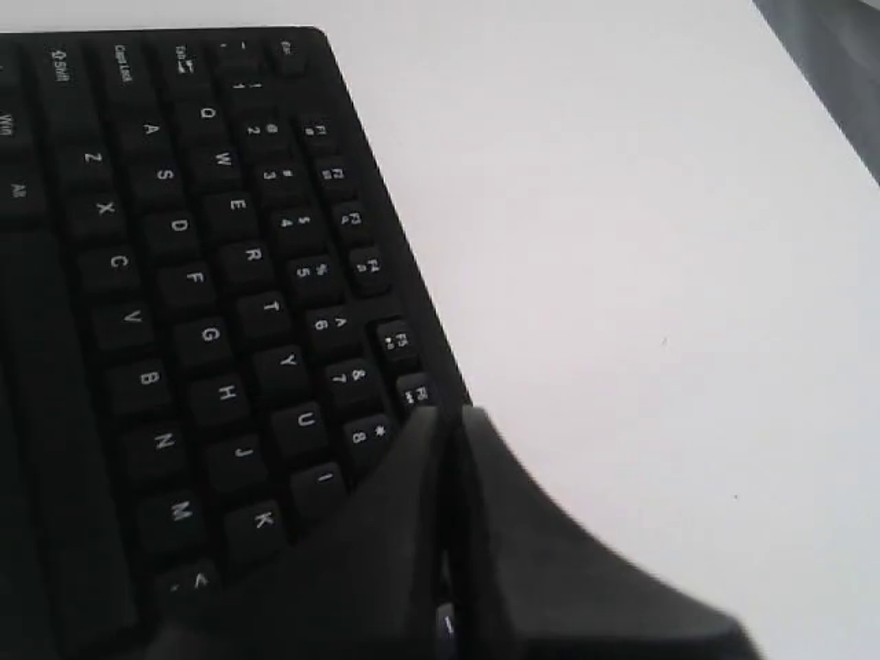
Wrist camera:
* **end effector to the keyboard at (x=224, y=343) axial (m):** 0.085
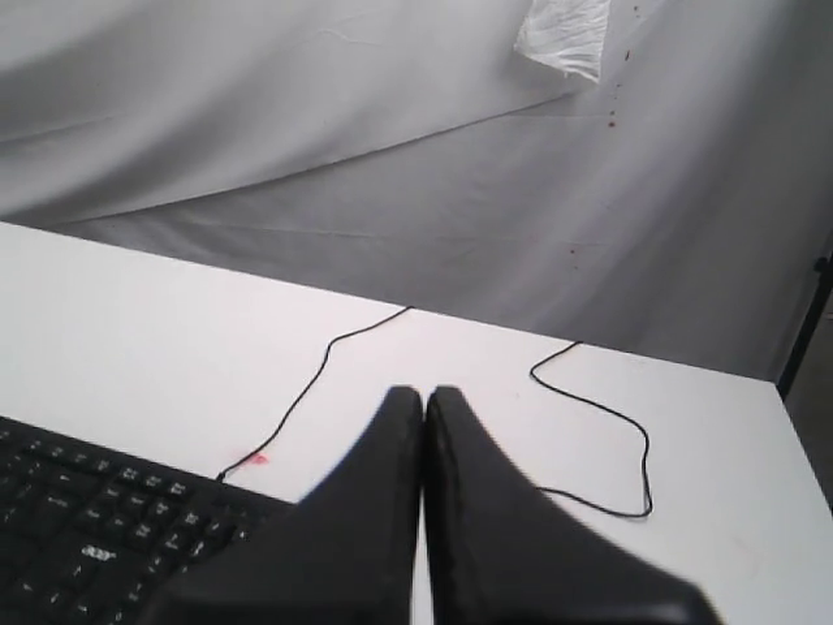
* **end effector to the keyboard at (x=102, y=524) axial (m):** 0.245
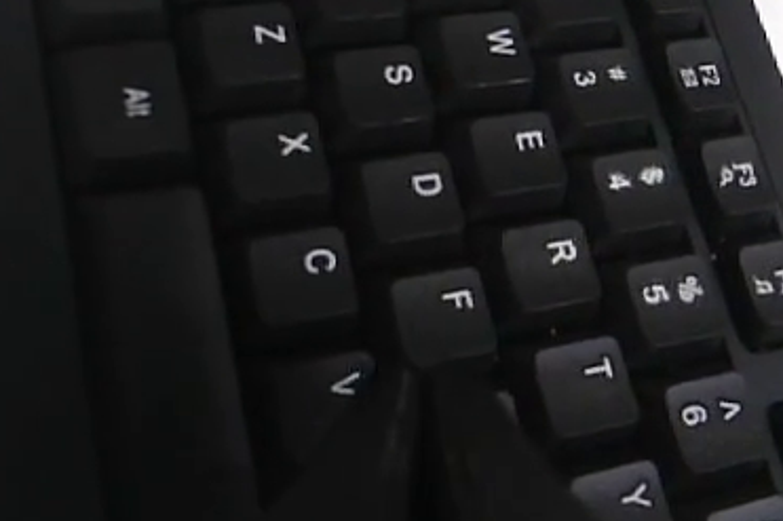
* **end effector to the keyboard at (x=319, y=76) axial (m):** 0.061
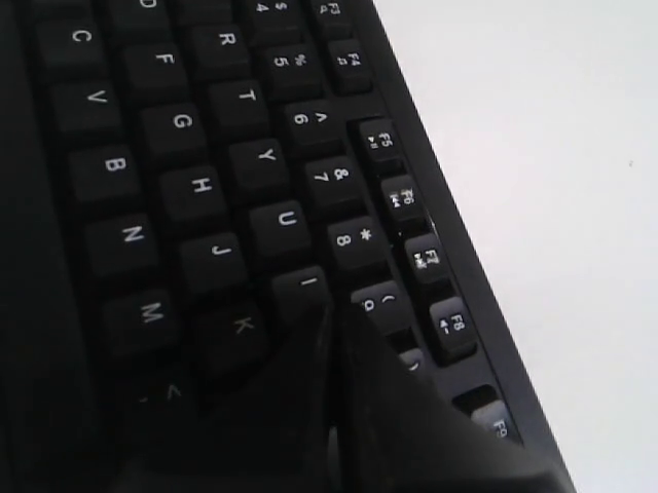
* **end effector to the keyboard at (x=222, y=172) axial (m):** 0.032
